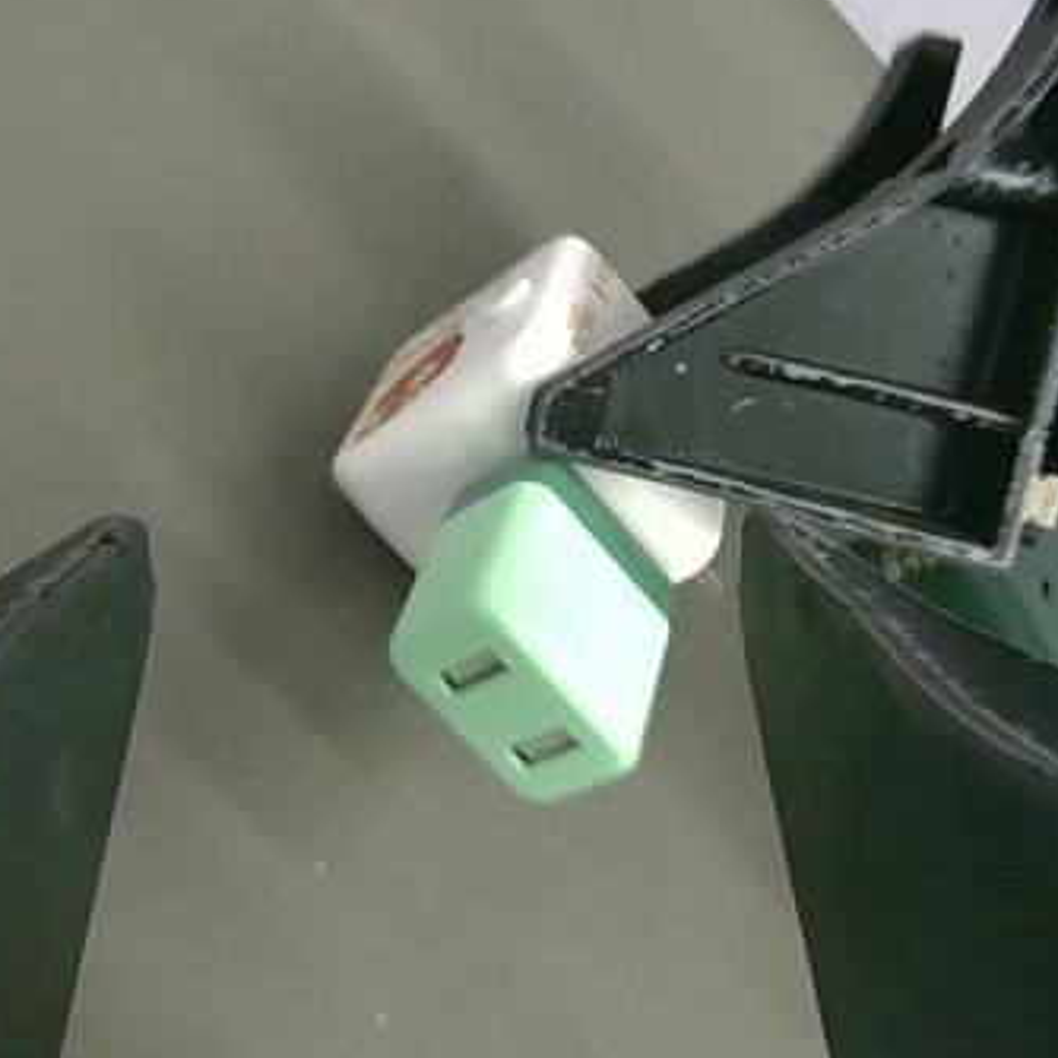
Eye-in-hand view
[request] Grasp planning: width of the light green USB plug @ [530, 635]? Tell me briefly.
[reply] It measures about 4.7 cm.
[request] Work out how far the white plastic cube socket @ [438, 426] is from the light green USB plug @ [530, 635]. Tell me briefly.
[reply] Close to 4.9 cm.
